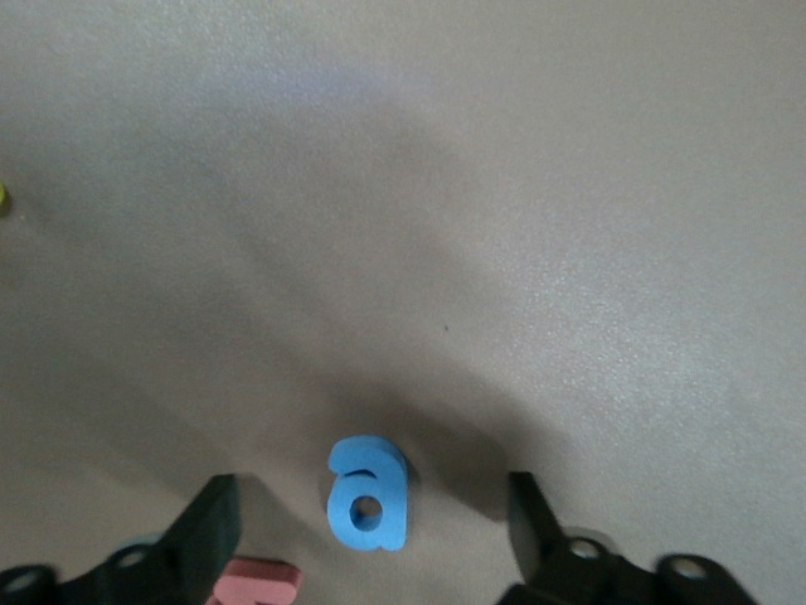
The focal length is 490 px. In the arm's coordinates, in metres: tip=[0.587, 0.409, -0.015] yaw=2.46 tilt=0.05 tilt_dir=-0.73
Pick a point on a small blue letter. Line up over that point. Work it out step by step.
Small blue letter: at (368, 465)
Going straight down, the gripper lands at: (373, 482)
Error right in the image: about 0.001 m
Error up in the image: about 0.015 m
Image right, in the arm's axes = (cos(yaw), sin(yaw)) = (cos(2.46), sin(2.46)) = (-0.777, 0.630)
Image up, in the arm's axes = (-sin(yaw), cos(yaw)) = (-0.630, -0.777)
Move = error right * image right + error up * image up = 0.001 * (-0.777, 0.630) + 0.015 * (-0.630, -0.777) = (-0.010, -0.011) m
Target = tip + move = (0.587, 0.409) + (-0.010, -0.011) = (0.577, 0.398) m
Length of the move = sqrt((-0.010)^2 + (-0.011)^2) = 0.015 m
Lined up before moving (within 0.02 m)? 0.015 < 0.02, so yes
